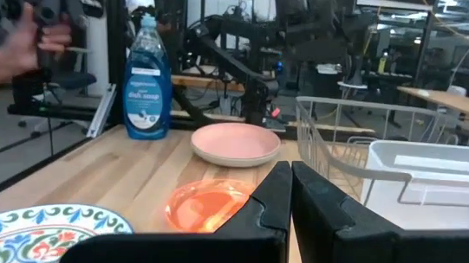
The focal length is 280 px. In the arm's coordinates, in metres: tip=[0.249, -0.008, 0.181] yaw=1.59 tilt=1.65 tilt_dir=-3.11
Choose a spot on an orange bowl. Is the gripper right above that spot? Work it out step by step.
Orange bowl: pixel (205, 202)
Going straight down, the gripper lands: below the image
Offset right in the image ≈ -0.089 m
Offset up in the image ≈ 0.284 m
Image right, in the arm's axes = (cos(yaw), sin(yaw)) = (cos(1.59), sin(1.59)) = (-0.019, 1.000)
Image up, in the arm's axes = (-sin(yaw), cos(yaw)) = (-1.000, -0.019)
Move = offset right × image right + offset up × image up = -0.089 × (-0.019, 1.000) + 0.284 × (-1.000, -0.019) = (-0.282, -0.094) m
Goal = tip + move = (0.249, -0.008) + (-0.282, -0.094) = (-0.033, -0.102) m
Distance to move = √((-0.282)² + (-0.094)²) = 0.297 m
Lined up (within 0.02 m)? 0.297 ≥ 0.02, so no
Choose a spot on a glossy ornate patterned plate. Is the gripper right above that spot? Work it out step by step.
Glossy ornate patterned plate: pixel (39, 231)
Going straight down, the gripper lands: below the image
Offset right in the image ≈ -0.247 m
Offset up in the image ≈ 0.166 m
Image right, in the arm's axes = (cos(yaw), sin(yaw)) = (cos(1.59), sin(1.59)) = (-0.019, 1.000)
Image up, in the arm's axes = (-sin(yaw), cos(yaw)) = (-1.000, -0.019)
Move = offset right × image right + offset up × image up = -0.247 × (-0.019, 1.000) + 0.166 × (-1.000, -0.019) = (-0.161, -0.250) m
Goal = tip + move = (0.249, -0.008) + (-0.161, -0.250) = (0.088, -0.258) m
Distance to move = √((-0.161)² + (-0.250)²) = 0.297 m
Lined up (within 0.02 m)? 0.297 ≥ 0.02, so no
